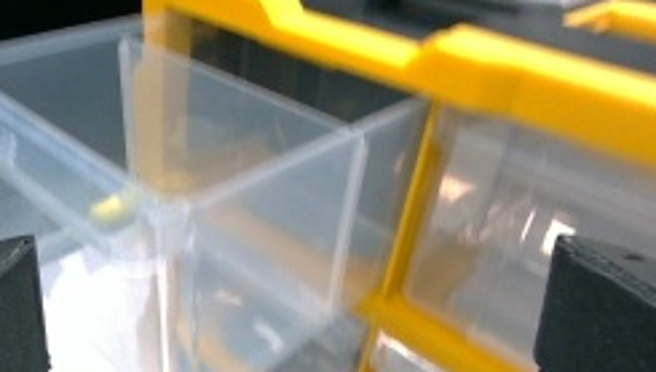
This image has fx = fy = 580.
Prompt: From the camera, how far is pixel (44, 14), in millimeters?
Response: about 1259 millimeters

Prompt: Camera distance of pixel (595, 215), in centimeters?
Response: about 16.7 centimeters

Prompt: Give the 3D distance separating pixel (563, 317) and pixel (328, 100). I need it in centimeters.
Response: about 16.7 centimeters

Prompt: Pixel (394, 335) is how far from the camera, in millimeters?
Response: about 222 millimeters

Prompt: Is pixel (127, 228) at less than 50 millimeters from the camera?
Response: no

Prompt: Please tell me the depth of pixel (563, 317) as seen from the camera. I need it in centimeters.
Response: about 9.6 centimeters

